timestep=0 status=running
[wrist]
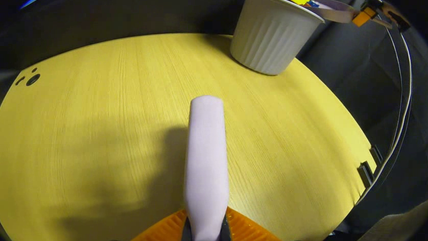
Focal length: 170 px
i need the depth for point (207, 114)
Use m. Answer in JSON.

{"estimate_m": 0.150}

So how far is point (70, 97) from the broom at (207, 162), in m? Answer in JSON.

{"estimate_m": 0.321}

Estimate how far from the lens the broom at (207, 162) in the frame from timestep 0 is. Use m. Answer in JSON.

{"estimate_m": 0.118}

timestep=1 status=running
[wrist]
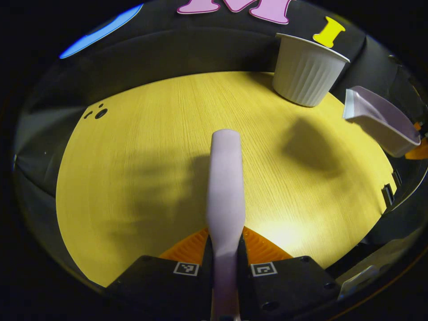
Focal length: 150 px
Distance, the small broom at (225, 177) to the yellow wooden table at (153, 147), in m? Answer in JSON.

{"estimate_m": 0.214}

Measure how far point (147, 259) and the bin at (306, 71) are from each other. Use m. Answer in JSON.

{"estimate_m": 0.503}

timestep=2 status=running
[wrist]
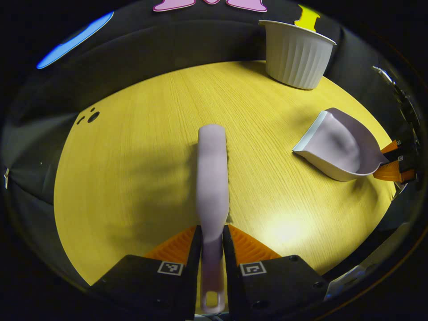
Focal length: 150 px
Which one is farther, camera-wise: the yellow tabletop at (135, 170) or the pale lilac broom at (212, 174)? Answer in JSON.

{"estimate": "yellow tabletop"}

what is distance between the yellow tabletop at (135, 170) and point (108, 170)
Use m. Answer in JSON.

{"estimate_m": 0.070}

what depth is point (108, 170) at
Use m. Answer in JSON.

{"estimate_m": 0.231}

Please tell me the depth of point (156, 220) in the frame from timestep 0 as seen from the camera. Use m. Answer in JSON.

{"estimate_m": 0.166}

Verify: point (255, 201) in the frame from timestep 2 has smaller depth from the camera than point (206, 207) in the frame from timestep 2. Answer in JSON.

{"estimate": false}

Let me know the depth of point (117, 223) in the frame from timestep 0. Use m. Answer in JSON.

{"estimate_m": 0.146}

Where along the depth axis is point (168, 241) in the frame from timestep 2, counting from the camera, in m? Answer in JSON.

{"estimate_m": 0.099}

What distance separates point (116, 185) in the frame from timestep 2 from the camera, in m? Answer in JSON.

{"estimate_m": 0.216}

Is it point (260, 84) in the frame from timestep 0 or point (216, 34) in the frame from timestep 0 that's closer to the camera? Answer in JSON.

{"estimate": "point (260, 84) in the frame from timestep 0"}

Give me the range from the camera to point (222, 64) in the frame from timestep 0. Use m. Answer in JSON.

{"estimate_m": 0.420}

